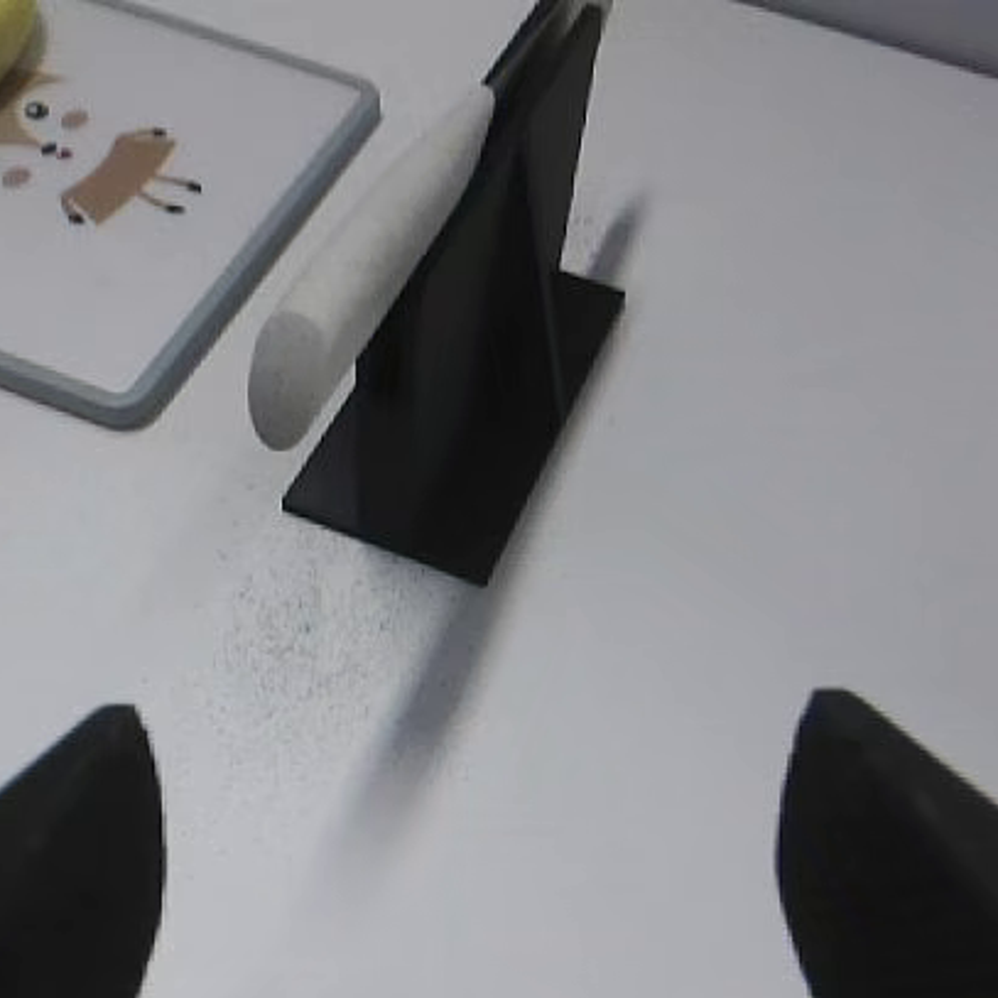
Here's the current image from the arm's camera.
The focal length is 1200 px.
* **claw alignment to the white knife handle @ <337, 300>:** Left: 3.0 centimetres, up: 1.0 centimetres
* **depth at the white knife handle @ <337, 300>:** 27.6 centimetres
* **the black stand @ <425, 467> horizontal offset from tool tip:** Left: 1.3 centimetres
* **estimated depth of the black stand @ <425, 467>:** 39.0 centimetres
